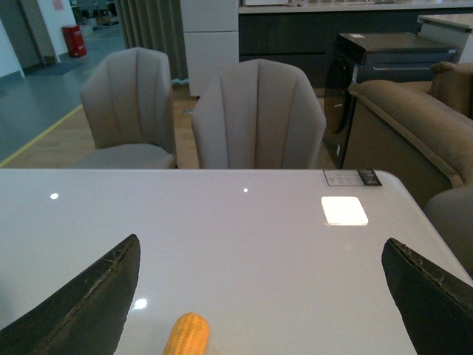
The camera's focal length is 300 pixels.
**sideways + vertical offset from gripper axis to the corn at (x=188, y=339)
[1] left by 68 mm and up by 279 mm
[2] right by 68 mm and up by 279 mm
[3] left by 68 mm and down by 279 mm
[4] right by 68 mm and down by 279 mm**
3

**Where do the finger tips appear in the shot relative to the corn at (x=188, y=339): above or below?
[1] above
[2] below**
1

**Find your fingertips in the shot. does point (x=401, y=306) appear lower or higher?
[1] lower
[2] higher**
1

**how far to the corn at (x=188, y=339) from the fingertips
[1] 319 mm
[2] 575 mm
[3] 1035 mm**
1

